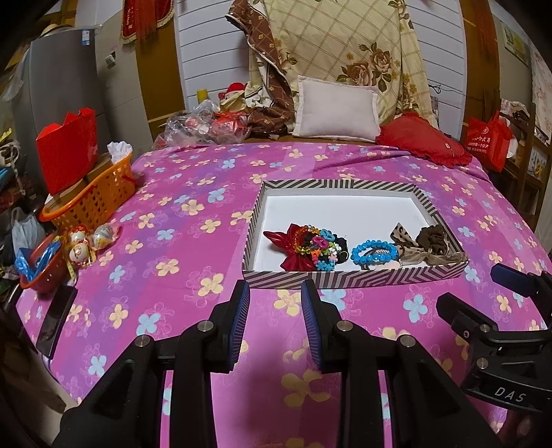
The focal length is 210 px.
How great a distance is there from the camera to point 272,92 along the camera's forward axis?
32.93 inches

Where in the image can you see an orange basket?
(92, 197)

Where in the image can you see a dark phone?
[57,317]

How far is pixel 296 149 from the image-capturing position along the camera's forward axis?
0.654 m

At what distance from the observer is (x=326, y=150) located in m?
0.609

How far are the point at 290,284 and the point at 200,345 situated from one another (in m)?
0.190

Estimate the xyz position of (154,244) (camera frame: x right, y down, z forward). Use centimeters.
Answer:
(-22.5, 2.4, 34.4)

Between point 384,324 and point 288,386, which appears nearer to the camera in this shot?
point 288,386

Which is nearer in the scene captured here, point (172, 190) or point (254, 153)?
point (172, 190)

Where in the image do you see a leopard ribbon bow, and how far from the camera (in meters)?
[403,237], 0.289 meters

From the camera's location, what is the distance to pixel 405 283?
243 mm

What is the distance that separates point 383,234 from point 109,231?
0.531 m

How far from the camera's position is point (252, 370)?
7.24 inches

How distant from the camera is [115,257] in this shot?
1.054ft

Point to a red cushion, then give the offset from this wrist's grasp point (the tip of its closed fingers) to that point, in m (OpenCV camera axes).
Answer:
(425, 145), offset (0.552, -0.355, 0.466)

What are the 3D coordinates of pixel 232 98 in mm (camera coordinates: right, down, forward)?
(-228, -686, 918)

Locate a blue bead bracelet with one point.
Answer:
(374, 252)

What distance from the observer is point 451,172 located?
0.510 m

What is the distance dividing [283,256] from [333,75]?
102.3 centimetres

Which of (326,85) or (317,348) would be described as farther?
(326,85)

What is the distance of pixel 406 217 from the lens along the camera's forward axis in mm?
348

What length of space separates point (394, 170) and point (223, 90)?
102.4 cm

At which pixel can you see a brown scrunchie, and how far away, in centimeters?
(435, 239), 24.8 centimeters
